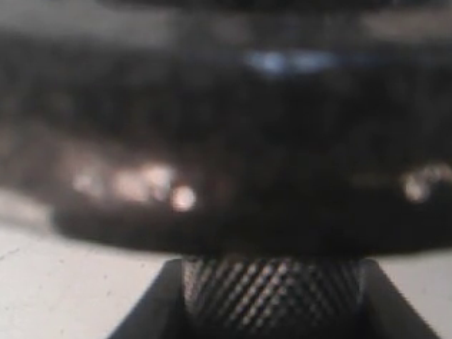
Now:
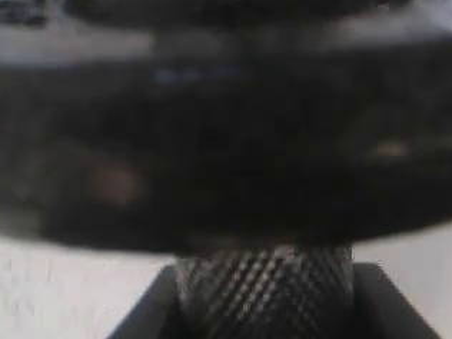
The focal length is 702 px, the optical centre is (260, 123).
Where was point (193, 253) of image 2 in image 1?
on the gripper
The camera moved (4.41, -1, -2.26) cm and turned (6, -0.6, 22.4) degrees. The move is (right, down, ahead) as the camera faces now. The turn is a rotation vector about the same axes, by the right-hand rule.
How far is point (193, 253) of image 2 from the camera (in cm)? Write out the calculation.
Match in image 1: it moves with the camera, so can't triangulate
Depth by eye ≈ 8.1 cm
